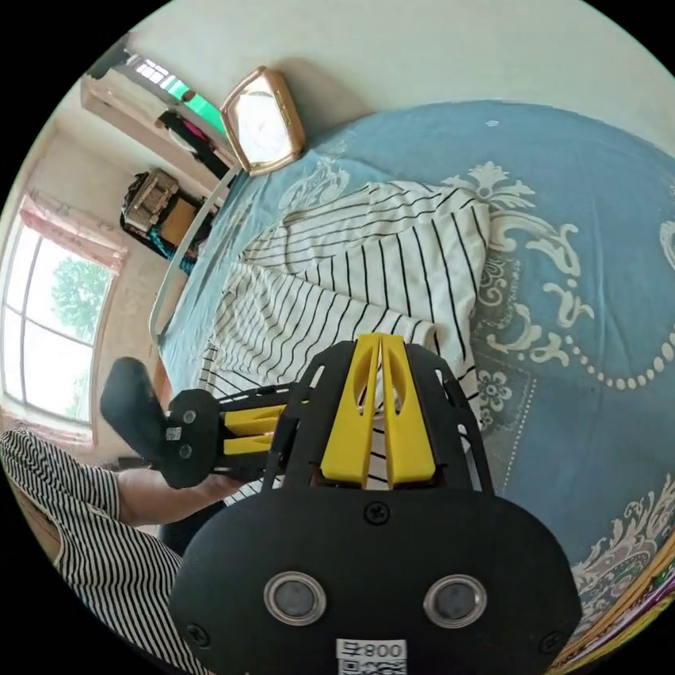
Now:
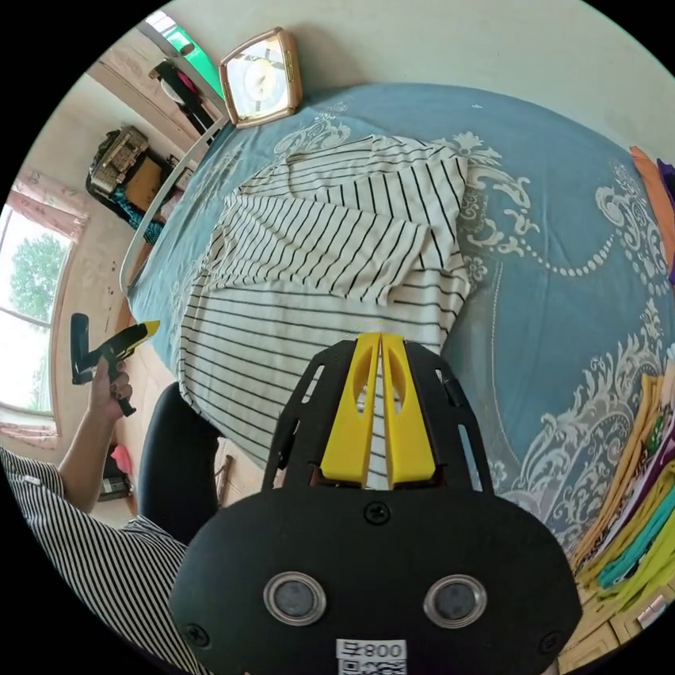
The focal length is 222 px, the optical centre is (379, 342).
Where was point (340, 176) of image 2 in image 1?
[333, 242]
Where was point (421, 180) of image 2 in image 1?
[426, 246]
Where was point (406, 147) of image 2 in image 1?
[409, 196]
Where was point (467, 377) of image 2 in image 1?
hidden
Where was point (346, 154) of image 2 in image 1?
[342, 212]
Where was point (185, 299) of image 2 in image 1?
[199, 370]
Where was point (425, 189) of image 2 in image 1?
[431, 261]
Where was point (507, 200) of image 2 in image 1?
[547, 265]
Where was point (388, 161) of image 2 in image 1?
[387, 218]
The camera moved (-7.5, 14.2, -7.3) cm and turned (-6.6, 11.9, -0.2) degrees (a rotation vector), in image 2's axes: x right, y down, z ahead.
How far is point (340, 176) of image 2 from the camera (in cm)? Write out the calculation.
Match in image 1: (333, 242)
Lens distortion: too large to triangulate
Estimated depth ≈ 41.9 cm
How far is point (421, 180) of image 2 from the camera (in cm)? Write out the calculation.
Match in image 1: (426, 246)
Lens distortion: too large to triangulate
Estimated depth ≈ 35.7 cm
